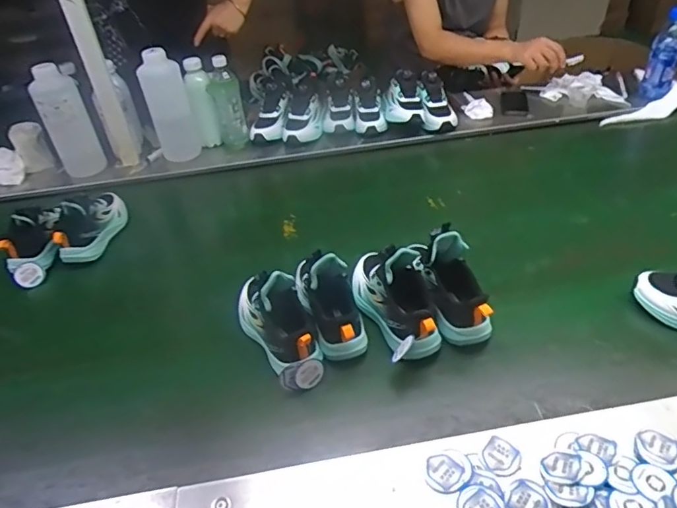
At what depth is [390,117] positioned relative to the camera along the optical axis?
1194 millimetres

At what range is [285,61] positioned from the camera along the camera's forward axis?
2009 millimetres

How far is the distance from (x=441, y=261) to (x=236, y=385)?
1.181 ft

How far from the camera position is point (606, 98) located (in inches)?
49.34

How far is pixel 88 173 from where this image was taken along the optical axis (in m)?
1.151

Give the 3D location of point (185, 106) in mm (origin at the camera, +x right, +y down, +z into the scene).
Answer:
(-351, -337, 1138)

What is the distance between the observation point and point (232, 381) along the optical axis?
741 mm

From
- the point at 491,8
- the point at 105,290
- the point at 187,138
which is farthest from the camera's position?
the point at 491,8

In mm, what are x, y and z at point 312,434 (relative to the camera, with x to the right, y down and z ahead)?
(-34, 235, 647)

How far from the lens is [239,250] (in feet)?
3.194

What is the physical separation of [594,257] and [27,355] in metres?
0.941

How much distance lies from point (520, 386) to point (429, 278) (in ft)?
0.641

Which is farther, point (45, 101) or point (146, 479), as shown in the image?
point (45, 101)

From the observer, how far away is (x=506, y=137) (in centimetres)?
120.8

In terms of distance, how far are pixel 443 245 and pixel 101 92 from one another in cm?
84.8

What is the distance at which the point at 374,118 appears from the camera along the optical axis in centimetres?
120.7

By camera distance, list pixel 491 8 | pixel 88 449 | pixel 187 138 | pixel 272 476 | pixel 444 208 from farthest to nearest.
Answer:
1. pixel 491 8
2. pixel 187 138
3. pixel 444 208
4. pixel 88 449
5. pixel 272 476

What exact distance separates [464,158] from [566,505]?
79.1 centimetres

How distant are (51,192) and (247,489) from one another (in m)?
0.847

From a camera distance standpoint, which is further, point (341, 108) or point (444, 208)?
point (341, 108)

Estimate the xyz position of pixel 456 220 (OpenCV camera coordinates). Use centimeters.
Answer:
(22.6, -6.4, 95.1)

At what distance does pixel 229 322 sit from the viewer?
819 millimetres

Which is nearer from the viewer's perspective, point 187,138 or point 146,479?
point 146,479
